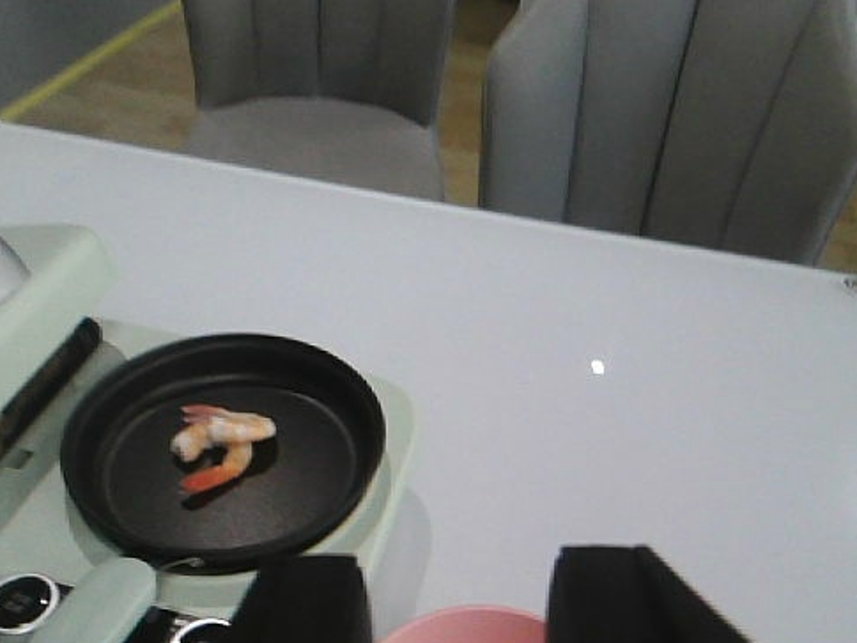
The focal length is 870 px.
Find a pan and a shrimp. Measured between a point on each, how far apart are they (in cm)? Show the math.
Pan: at (305, 480), depth ≈ 47.0 cm
Shrimp: at (209, 427), depth ≈ 46.9 cm
Gap in the image plane ≈ 5.9 cm
Depth gap = 47.0 − 46.9 = 0.1 cm
Total distance = √(gap in the image plane² + depth gap²) = √(5.9² + 0.1²) = 5.9 cm
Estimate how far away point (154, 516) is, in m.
0.439
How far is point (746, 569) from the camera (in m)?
0.519
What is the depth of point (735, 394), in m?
0.645
